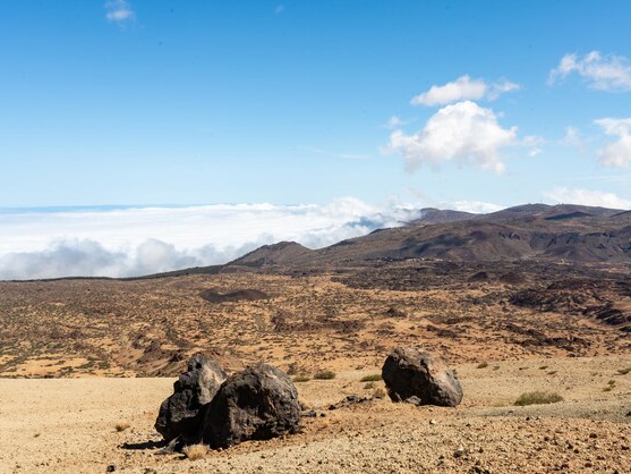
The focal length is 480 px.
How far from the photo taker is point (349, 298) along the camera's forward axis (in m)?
73.2

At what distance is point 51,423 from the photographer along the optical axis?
58.0ft

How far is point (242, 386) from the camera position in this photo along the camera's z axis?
13153 millimetres

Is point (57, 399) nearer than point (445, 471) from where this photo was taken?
No

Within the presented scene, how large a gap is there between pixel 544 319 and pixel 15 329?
57996 millimetres

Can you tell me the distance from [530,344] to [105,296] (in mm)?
61955

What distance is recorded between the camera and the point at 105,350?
41686 millimetres

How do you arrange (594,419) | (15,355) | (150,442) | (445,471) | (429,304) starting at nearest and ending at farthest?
1. (445,471)
2. (594,419)
3. (150,442)
4. (15,355)
5. (429,304)

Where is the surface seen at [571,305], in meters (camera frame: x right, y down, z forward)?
(32.83, 8.83, 62.02)

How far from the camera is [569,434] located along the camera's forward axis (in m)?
10.2

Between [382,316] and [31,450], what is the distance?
1764 inches

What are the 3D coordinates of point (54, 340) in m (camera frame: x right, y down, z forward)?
(-24.84, 9.91, 45.66)

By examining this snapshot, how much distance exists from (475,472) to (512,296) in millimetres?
66643

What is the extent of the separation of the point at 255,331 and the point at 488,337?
2277 cm

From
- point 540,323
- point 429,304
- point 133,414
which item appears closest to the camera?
point 133,414

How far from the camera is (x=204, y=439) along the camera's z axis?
13167 millimetres

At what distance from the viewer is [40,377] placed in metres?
31.7

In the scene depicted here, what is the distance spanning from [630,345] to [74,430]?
138 ft

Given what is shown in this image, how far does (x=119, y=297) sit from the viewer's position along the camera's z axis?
74305mm

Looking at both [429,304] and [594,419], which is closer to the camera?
[594,419]

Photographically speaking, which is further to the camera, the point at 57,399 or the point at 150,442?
the point at 57,399

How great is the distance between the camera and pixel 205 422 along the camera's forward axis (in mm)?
13448

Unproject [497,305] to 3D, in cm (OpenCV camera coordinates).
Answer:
(2462, 930, 6520)
